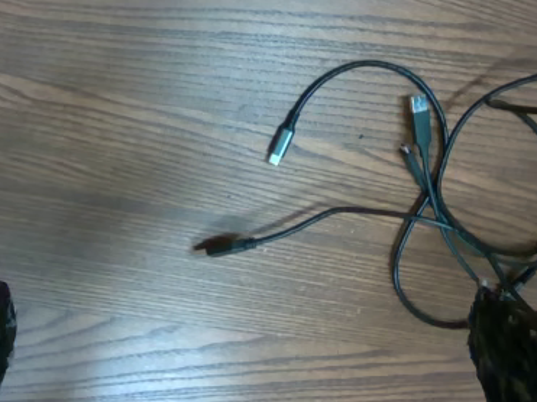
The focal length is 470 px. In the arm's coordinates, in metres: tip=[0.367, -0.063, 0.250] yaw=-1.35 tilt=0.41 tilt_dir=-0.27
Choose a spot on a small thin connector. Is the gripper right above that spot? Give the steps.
Small thin connector: at (282, 138)
Spot straight below the gripper: (178, 157)
Offset right in the picture: about 0.077 m
Offset up in the picture: about 0.014 m
Picture right, in the arm's axes = (cos(yaw), sin(yaw)) = (cos(-1.35), sin(-1.35)) = (0.219, -0.976)
Picture up, in the arm's axes = (-sin(yaw), cos(yaw)) = (0.976, 0.219)
Move = offset right * picture right + offset up * picture up = 0.077 * (0.219, -0.976) + 0.014 * (0.976, 0.219) = (0.031, -0.072) m
Goal = tip + move = (0.367, -0.063) + (0.031, -0.072) = (0.398, -0.135) m
Length of the move = sqrt(0.031^2 + (-0.072)^2) = 0.078 m
Lined up (within 0.02 m)? 0.078 >= 0.02, so no
